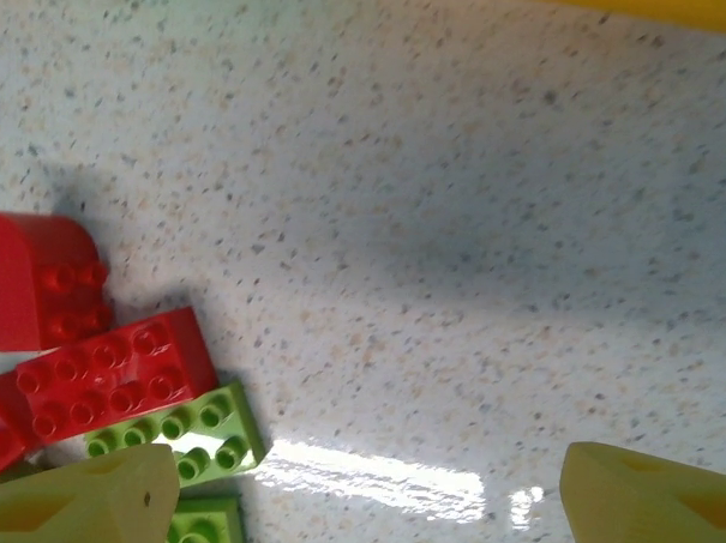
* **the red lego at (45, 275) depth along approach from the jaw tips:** 7 cm
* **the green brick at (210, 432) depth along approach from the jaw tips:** 6 cm
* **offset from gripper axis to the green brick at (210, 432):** Left 6 cm / down 5 cm
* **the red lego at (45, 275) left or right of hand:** Left
